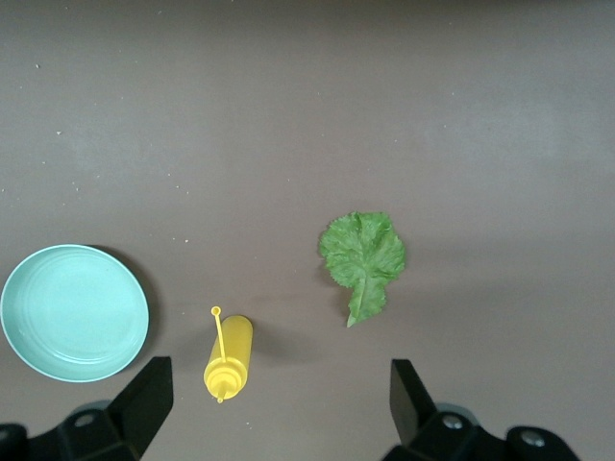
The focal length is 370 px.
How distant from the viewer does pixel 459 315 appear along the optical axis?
1.843 feet

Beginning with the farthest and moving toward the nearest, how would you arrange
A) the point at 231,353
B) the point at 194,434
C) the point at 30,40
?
1. the point at 194,434
2. the point at 30,40
3. the point at 231,353

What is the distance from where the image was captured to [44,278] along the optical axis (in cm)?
51.7

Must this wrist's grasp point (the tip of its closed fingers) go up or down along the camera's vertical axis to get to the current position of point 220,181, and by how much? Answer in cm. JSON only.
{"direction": "up", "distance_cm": 13.0}

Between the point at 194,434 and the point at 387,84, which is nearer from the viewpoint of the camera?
the point at 387,84

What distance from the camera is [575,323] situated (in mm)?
571

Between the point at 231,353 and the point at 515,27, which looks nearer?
the point at 231,353

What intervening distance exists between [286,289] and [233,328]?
98 mm

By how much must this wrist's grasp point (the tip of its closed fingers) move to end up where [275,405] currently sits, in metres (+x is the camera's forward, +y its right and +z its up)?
(0.405, -0.042, -0.208)

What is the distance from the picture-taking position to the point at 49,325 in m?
0.529

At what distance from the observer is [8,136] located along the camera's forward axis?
1.639 ft

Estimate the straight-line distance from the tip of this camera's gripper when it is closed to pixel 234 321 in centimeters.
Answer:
37.4

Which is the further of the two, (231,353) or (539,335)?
(539,335)

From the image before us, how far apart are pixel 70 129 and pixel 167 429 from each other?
0.462m

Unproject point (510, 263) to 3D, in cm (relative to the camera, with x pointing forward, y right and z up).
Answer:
(55.4, 30.1, -4.7)

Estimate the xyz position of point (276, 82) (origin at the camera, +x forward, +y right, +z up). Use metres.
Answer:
(0.505, -0.046, 0.204)

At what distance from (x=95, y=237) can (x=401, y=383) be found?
51.9 cm

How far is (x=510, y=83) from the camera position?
20.44 inches

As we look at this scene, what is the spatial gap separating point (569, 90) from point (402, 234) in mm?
313

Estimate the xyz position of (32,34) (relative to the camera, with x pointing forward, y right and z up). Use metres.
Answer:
(0.484, -0.364, 0.260)

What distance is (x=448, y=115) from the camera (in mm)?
521

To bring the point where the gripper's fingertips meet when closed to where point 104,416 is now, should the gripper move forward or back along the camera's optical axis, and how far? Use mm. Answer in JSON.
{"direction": "back", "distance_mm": 54}

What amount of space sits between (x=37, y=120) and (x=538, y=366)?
81.6cm

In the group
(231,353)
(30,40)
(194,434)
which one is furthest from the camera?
(194,434)

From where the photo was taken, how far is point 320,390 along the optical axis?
569mm

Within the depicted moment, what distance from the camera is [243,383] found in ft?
1.344

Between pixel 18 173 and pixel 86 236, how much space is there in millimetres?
122
